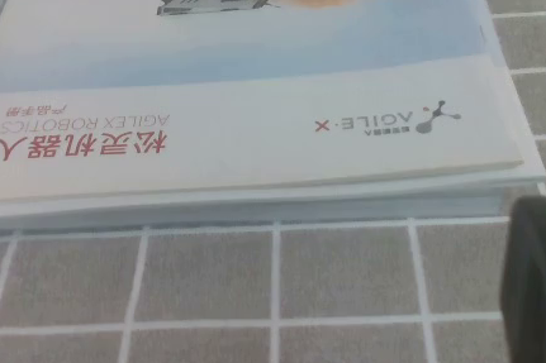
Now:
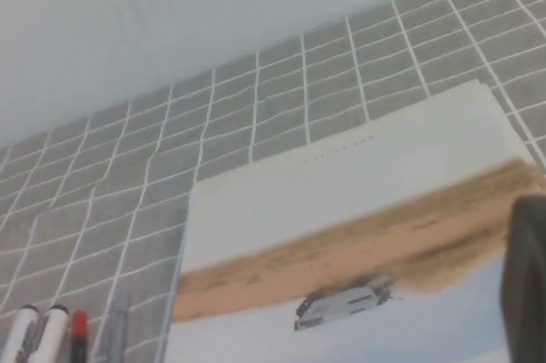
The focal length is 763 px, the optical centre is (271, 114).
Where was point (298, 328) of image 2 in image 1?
[161, 13]
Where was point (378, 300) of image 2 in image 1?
[254, 3]
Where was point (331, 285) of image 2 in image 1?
out of view
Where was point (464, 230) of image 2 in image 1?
out of view
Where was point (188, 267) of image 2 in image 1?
out of view
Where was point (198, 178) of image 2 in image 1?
out of view
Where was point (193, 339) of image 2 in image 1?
[39, 0]
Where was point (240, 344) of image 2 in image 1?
[92, 15]
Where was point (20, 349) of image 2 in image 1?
out of view
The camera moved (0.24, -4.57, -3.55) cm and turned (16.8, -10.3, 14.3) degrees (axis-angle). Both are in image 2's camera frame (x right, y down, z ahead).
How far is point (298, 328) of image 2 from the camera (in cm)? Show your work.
Same point in image 1: (161, 13)
Lens distortion: small
With the camera's turn undone = (161, 13) rotated by (-16.8, 10.3, -14.3) degrees = (305, 250)
Disparity in y = 250 - 328 = -78 px
Pixels from centre = 250 - 114 = 136 px
Depth = (focal length · move down - pixels from centre · move ahead) / disparity = (763 · (-4.57) - 136 · (-3.55)) / (-78) = (-3486.91 - (-482.8)) / (-78) = -3004.11 / (-78) = 38.5 cm
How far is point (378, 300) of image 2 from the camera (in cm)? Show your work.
Same point in image 1: (254, 3)
Lens distortion: small
With the camera's turn undone = (254, 3) rotated by (-16.8, 10.3, -14.3) degrees = (393, 217)
Disparity in y = 217 - 300 = -83 px
Pixels from centre = 217 - 114 = 103 px
Depth = (focal length · move down - pixels from centre · move ahead) / disparity = (763 · (-4.57) - 103 · (-3.55)) / (-83) = (-3486.91 - (-365.65)) / (-83) = -3121.26 / (-83) = 37.6 cm
